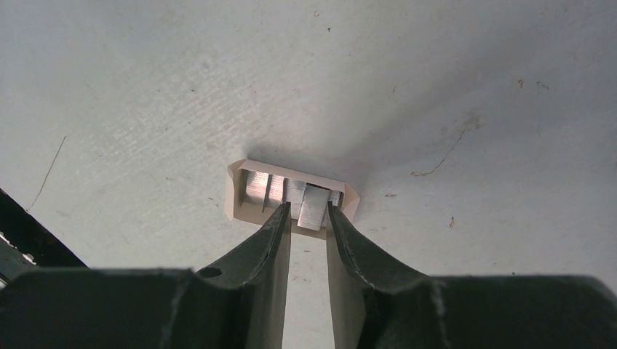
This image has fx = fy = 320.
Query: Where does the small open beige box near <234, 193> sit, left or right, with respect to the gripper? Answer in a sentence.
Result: Relative to the end effector, the small open beige box near <234, 193> falls on the left.
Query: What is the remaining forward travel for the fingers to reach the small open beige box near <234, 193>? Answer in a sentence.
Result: The approach depth from the fingertips to the small open beige box near <234, 193> is about 1.1 cm.
